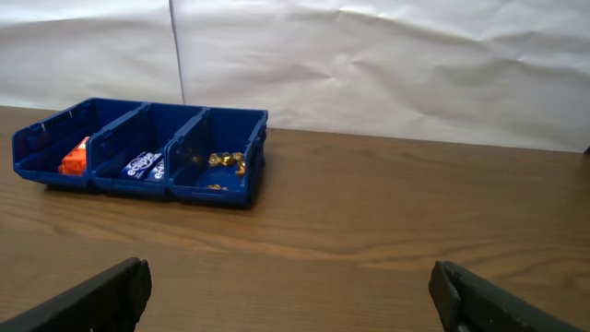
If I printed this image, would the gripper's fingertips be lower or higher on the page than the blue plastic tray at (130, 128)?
lower
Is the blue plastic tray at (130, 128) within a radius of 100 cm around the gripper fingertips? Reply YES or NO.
YES
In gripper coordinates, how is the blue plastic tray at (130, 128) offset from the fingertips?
left: 24.1 cm / down: 8.0 cm / forward: 33.1 cm
